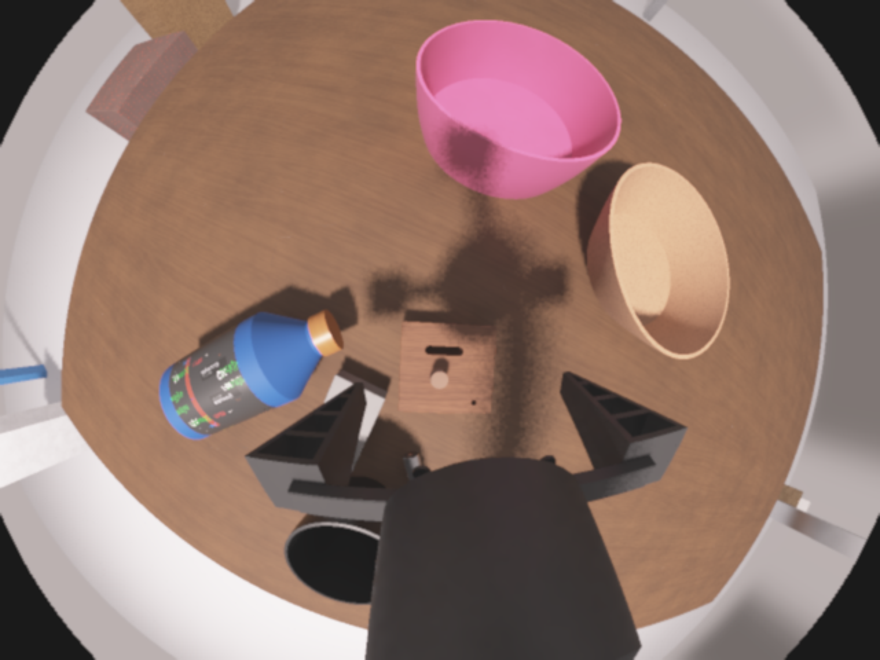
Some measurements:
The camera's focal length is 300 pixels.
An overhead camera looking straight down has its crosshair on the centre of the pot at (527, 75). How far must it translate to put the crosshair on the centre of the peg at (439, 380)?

234 millimetres.

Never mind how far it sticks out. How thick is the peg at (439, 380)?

12 millimetres.

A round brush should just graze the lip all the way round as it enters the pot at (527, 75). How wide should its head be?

161 millimetres.

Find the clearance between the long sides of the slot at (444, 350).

7 millimetres.

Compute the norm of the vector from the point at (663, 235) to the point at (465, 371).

262 millimetres.

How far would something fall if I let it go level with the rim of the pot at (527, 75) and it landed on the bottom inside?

75 millimetres.

